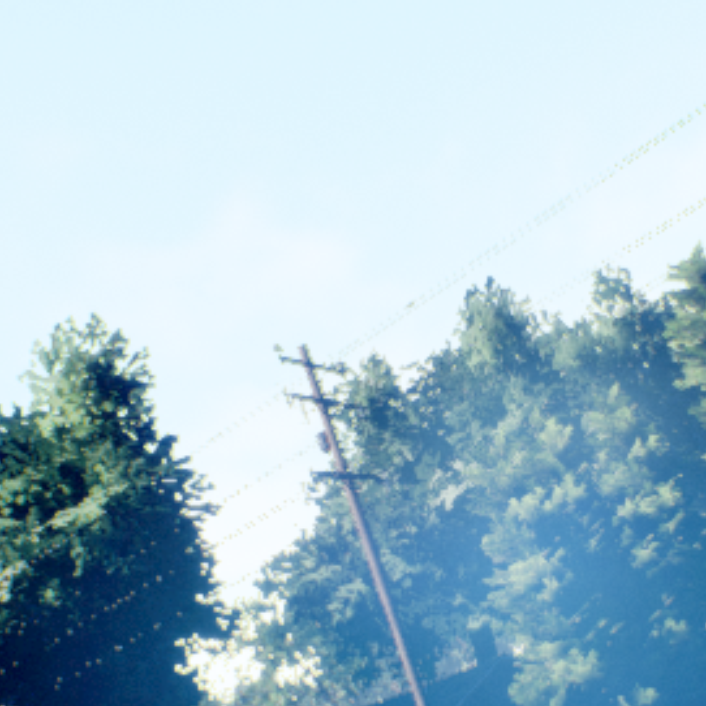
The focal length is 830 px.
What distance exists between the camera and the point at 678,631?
31.6m

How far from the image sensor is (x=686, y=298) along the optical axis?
46.6 meters

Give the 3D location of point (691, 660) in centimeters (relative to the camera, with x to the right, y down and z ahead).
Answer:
(1227, 1117, 2749)

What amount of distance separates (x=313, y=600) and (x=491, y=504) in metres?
23.5

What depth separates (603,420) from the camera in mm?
40466

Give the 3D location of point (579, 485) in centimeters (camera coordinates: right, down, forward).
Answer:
(887, 524, 3112)

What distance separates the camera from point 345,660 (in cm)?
5522

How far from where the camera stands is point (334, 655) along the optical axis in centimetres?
5570

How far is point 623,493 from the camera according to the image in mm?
35012

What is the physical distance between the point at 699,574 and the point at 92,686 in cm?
2581

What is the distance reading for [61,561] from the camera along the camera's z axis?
2885 centimetres

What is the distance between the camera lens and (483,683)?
36618 millimetres

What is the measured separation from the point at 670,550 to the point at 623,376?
32.3 meters

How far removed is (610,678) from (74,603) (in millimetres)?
18812

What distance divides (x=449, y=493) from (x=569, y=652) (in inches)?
768

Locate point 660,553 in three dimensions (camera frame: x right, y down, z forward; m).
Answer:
(13.63, 8.92, 34.46)

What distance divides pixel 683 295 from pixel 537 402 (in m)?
10.9

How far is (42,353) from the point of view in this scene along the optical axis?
31439 mm
